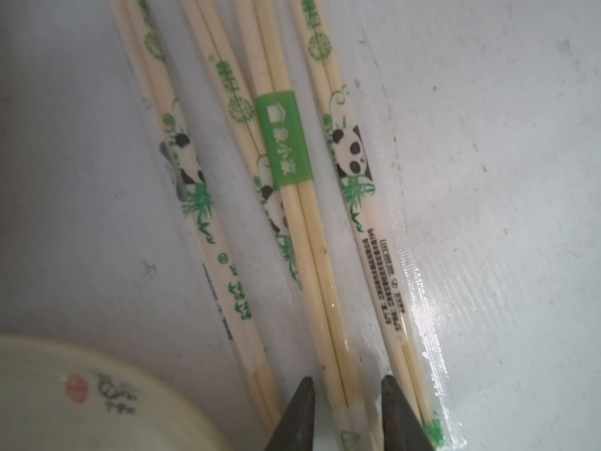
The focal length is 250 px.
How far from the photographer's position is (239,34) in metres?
0.095

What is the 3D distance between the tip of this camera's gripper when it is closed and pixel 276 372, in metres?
0.023

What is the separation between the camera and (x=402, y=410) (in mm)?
67

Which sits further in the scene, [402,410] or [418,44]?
[418,44]

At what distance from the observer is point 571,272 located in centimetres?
8.6

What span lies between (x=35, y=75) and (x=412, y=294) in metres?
0.144

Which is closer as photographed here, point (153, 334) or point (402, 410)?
point (402, 410)

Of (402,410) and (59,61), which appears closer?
(402,410)

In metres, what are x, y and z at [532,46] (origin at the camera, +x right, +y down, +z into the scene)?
(0.087, -0.064, 0.088)

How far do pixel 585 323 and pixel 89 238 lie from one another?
0.629 ft

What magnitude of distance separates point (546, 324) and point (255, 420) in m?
0.121

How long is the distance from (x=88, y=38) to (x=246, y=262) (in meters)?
0.086

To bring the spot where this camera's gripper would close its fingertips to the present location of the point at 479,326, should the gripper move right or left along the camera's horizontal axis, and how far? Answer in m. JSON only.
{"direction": "right", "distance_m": 0.057}

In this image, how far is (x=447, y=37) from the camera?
0.090 metres

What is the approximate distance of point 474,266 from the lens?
0.089m

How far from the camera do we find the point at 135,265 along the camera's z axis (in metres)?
0.096

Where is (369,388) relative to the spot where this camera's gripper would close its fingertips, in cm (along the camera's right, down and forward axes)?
(1.3, 0.3, 0.0)

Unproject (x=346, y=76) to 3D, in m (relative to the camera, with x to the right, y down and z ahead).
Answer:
(0.017, -0.050, 0.092)

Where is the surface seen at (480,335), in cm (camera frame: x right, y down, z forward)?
(7.1, 4.1, 8.9)

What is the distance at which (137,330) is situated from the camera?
0.096m

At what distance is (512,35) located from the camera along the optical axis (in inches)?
3.47

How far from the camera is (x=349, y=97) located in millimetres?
92

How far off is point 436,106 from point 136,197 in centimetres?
11.2

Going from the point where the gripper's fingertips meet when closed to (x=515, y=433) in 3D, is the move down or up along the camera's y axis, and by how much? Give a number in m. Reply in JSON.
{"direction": "down", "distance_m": 0.024}
